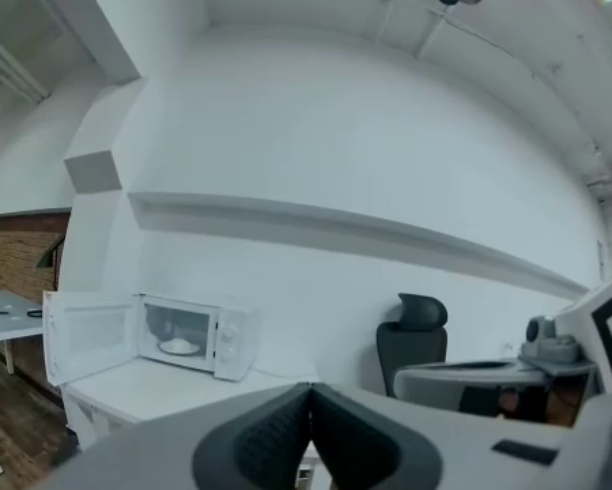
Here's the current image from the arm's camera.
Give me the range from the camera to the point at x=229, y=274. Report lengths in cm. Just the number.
96.3
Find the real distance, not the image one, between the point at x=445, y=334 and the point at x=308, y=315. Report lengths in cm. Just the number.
78.6
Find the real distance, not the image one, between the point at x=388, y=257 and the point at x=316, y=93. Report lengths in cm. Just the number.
99.9
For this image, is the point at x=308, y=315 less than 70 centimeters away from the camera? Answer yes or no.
No
